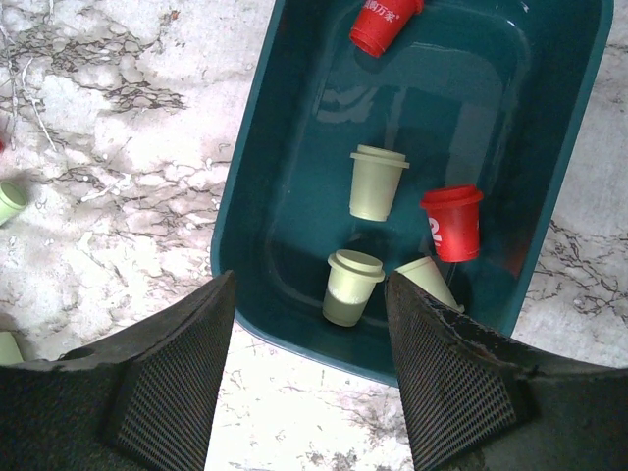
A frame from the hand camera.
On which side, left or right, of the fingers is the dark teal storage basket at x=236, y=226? Going by the photo, left.
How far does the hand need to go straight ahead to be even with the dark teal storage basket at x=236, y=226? 6.9 centimeters more.
